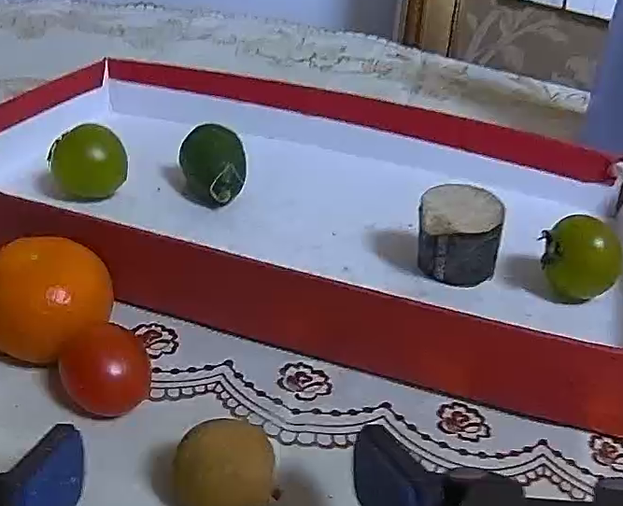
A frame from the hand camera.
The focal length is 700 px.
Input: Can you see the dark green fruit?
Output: Yes.
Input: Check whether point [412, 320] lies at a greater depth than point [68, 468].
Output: Yes.
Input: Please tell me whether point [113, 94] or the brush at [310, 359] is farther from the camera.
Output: Not found.
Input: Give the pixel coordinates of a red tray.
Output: [470, 370]
